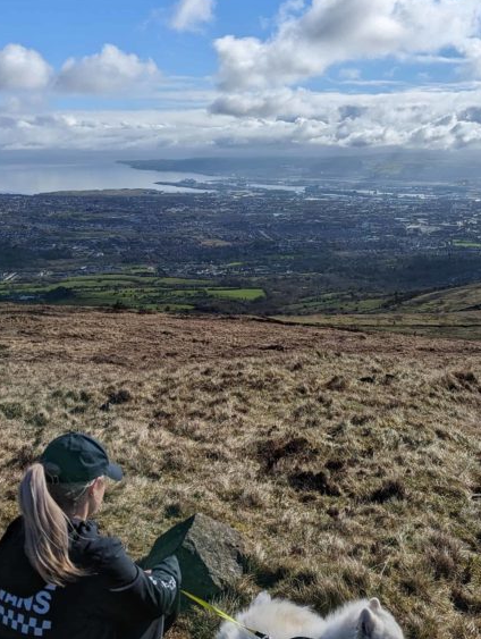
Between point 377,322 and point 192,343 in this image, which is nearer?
point 192,343

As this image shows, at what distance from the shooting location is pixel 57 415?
15.9m

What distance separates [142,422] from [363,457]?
5720 mm

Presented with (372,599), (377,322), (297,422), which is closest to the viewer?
(372,599)

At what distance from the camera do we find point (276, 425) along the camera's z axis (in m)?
14.4

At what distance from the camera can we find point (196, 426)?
1446 cm

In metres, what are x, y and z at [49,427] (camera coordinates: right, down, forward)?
(-4.50, 2.57, 15.02)

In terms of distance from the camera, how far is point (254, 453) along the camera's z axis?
12.4m

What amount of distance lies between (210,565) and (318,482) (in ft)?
12.4

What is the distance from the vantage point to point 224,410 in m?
15.6

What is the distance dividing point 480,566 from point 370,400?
8.28 m

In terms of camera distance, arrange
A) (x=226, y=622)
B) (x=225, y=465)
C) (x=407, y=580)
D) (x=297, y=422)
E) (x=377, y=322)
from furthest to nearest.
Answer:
(x=377, y=322) → (x=297, y=422) → (x=225, y=465) → (x=407, y=580) → (x=226, y=622)

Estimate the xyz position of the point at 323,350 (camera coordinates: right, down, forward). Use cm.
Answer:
(376, 139, 2617)

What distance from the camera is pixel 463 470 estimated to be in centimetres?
1109

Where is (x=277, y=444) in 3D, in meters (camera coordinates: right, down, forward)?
(0.81, 2.61, 12.58)

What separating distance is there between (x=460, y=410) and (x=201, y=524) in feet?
31.4

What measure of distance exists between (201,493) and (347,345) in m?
19.4

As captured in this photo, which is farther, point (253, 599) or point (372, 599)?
point (253, 599)

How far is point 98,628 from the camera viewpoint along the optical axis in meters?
4.15

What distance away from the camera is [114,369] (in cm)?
2246

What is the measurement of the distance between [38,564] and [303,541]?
217 inches

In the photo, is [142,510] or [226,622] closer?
[226,622]

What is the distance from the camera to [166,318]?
142 feet
